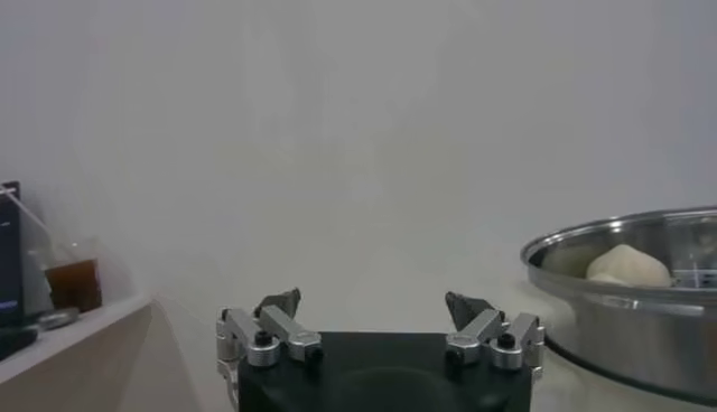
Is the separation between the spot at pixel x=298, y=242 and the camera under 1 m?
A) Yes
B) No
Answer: A)
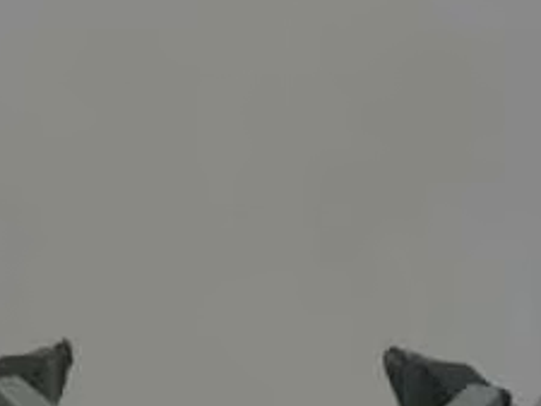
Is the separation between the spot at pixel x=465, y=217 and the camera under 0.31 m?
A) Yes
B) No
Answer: B)
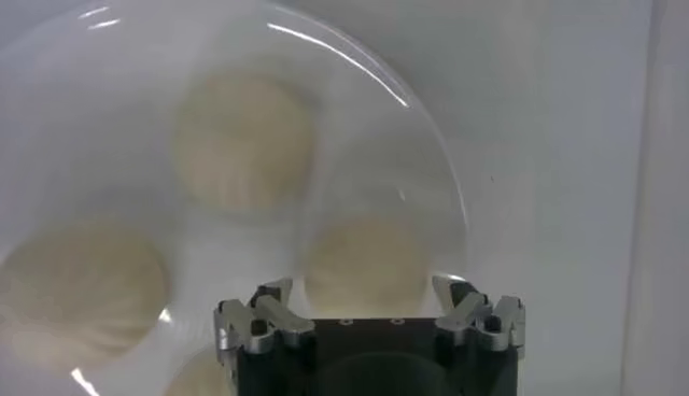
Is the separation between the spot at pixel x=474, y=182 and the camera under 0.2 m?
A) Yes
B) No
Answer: B)
